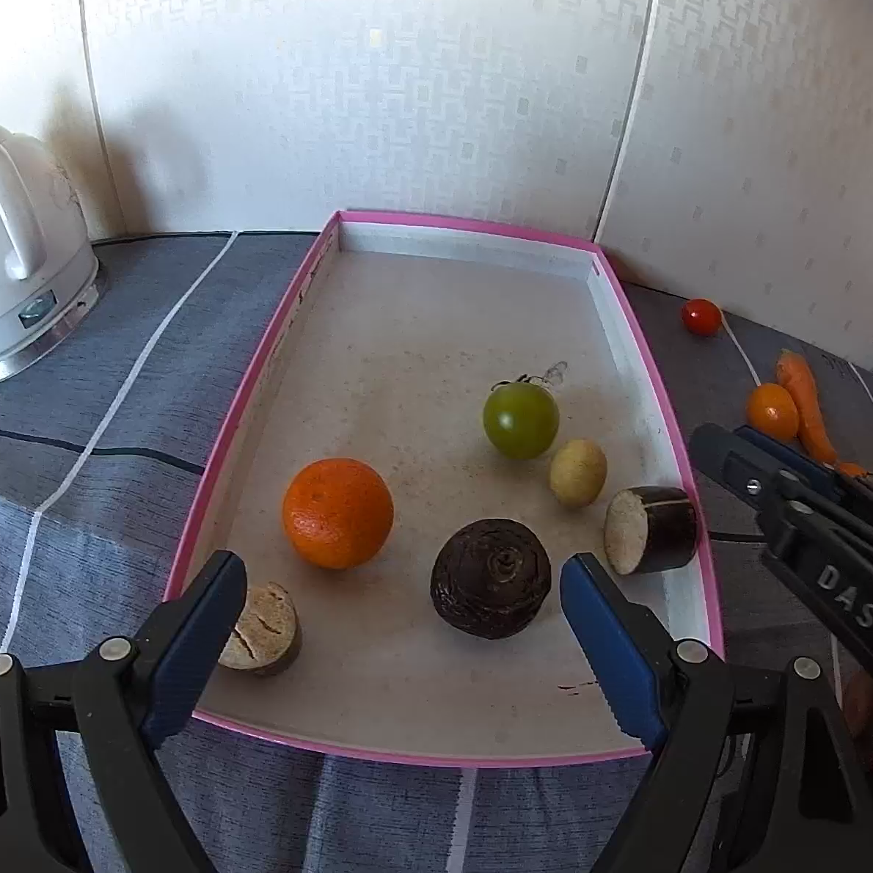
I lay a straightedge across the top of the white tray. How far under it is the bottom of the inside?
About 1.0 inches.

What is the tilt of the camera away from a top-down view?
About 38 degrees.

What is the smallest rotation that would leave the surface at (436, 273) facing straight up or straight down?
About 1 degree.

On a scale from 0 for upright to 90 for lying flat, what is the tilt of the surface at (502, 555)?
About 88 degrees.

